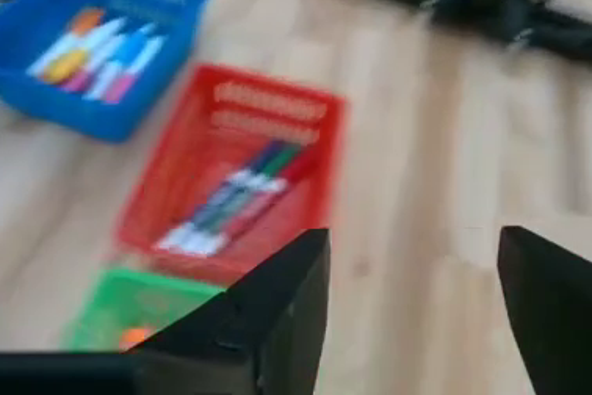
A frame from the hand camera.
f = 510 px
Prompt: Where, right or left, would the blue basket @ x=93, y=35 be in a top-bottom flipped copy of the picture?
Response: Left.

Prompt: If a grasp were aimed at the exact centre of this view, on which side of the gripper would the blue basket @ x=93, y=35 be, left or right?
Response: Left.

